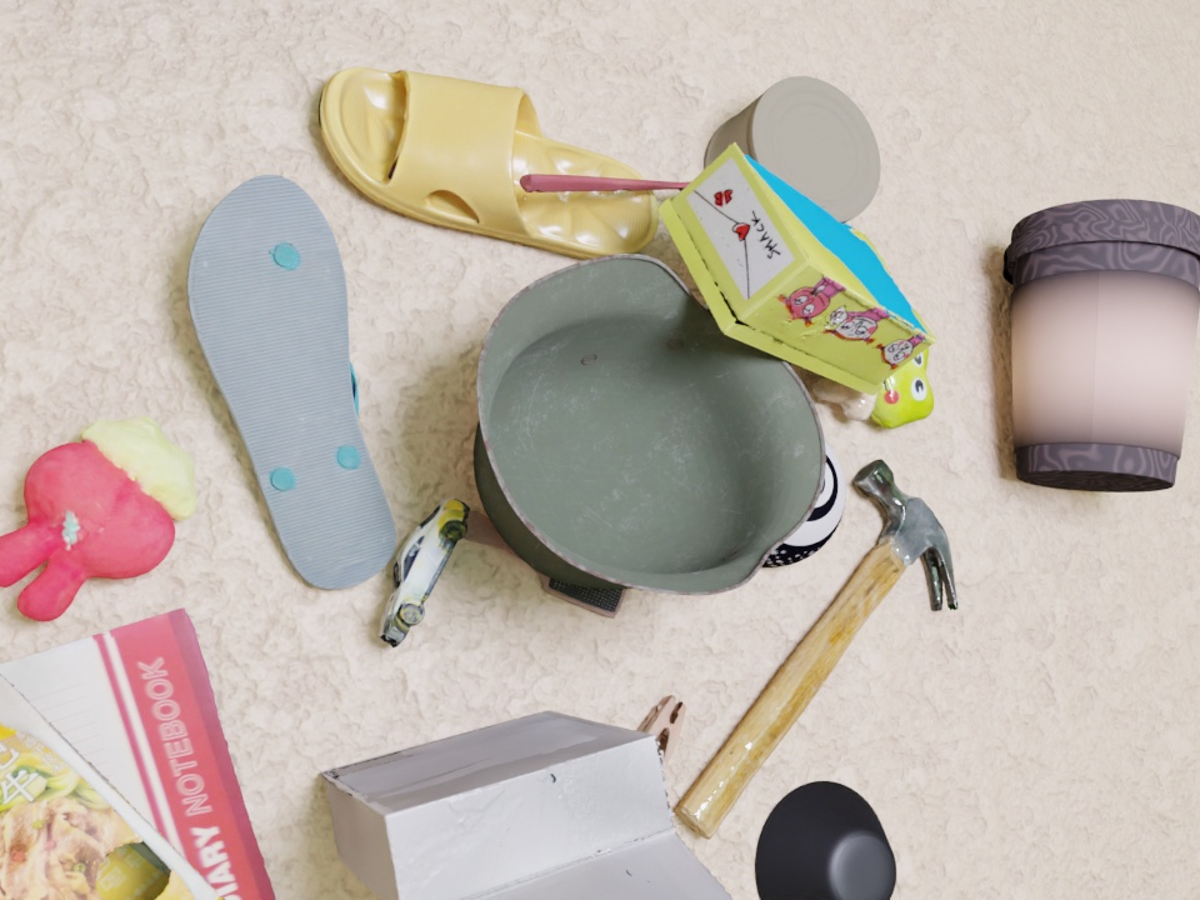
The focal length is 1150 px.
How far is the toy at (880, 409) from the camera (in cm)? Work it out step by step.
Opposite edges: (812, 395), (928, 361)
Actual size across the line of sight ≈ 10.2 cm
Size in the image = √((928 − 812)² + (395 − 361)²) = 121 px
Distance = focal length × actual size ÷ size in the image = 1150 × 10.2 ÷ 121 = 96.9 cm
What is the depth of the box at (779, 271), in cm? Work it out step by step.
Opposite edges: (691, 181), (879, 392)
Actual size across the line of sight ≈ 20.8 cm
Size in the image = √((879 − 691)² + (392 − 181)²) = 283 px
Distance = focal length × actual size ÷ size in the image = 1150 × 20.8 ÷ 283 = 84.5 cm
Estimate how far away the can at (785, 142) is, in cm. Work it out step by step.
Opposite edges: (717, 128), (876, 193)
Actual size across the line of sight ≈ 14.1 cm
Size in the image = √((876 − 717)² + (193 − 128)²) = 172 px
Distance = focal length × actual size ÷ size in the image = 1150 × 14.1 ÷ 172 = 94.3 cm
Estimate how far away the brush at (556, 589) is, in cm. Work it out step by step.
Opposite edges: (467, 526), (618, 610)
Actual size across the line of sight ≈ 12.4 cm
Size in the image = √((618 − 467)² + (610 − 526)²) = 173 px
Distance = focal length × actual size ÷ size in the image = 1150 × 12.4 ÷ 173 = 82.4 cm
